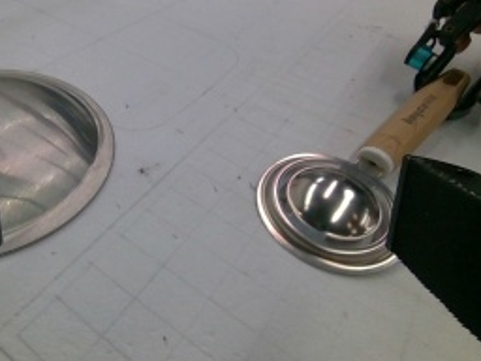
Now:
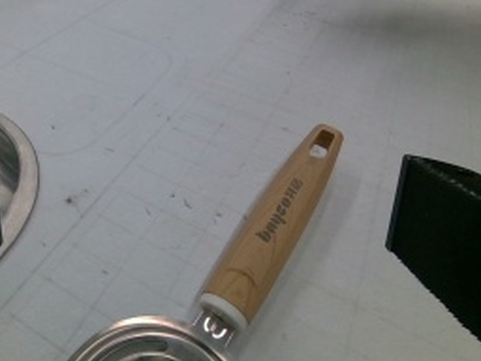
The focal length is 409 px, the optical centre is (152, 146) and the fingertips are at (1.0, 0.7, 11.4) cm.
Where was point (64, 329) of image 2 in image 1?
[137, 281]
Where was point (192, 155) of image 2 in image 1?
[258, 144]
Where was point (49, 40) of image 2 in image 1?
[124, 30]
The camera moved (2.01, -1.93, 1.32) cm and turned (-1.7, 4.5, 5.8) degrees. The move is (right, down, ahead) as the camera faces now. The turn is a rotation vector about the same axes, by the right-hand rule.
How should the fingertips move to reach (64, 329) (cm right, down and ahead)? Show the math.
Match in image 1: (137, 281)
Lens distortion: small
With the camera's turn undone = (137, 281) rotated by (1.7, -4.5, -5.8) degrees = (118, 271)
Parallax in y = 271 − 329 = -58 px
Pixels from centre = 271 − 146 = 125 px
Depth = (focal length × move down − pixels from centre × move ahead) ÷ parallax = (409 × (-1.93) − 125 × 1.32) ÷ (-58) = (-789.37 − 165) ÷ (-58) = -954.37 ÷ (-58) = 16.5 cm
Right of the camera = (x − centre x) × depth ÷ focal length = (64 − 152) × 16.5 ÷ 409 = -3.6 cm
Down from the camera = (y − centre y) × depth ÷ focal length = (329 − 146) × 16.5 ÷ 409 = 7.4 cm
From the fingertips = (right, down, depth) − fingertips = (-3.6, 7.4, 16.5) − (1.0, 0.7, 11.4) = (-4.6, 6.7, 5.1) cm
Between the fingers? no
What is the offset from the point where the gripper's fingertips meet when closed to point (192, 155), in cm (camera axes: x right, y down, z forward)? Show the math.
Match in image 1: (258, 144)
Lens distortion: small
With the camera's turn undone = (258, 144) rotated by (1.7, -4.5, -5.8) degrees = (223, 123)
Parallax in y = 123 − 155 = -32 px
Pixels from centre = 123 − 146 = -23 px
Depth = (focal length × move down − pixels from centre × move ahead) ÷ parallax = (409 × (-1.93) − (-23) × 1.32) ÷ (-32) = (-789.37 − (-30.36)) ÷ (-32) = -759.01 ÷ (-32) = 23.7 cm
Right of the camera = (x − centre x) × depth ÷ focal length = (192 − 152) × 23.7 ÷ 409 = 2.3 cm
Down from the camera = (y − centre y) × depth ÷ focal length = (155 − 146) × 23.7 ÷ 409 = 0.5 cm
From the fingertips = (right, down, depth) − fingertips = (2.3, 0.5, 23.7) − (1.0, 0.7, 11.4) = (1.3, -0.2, 12.3) cm
Between the fingers? no
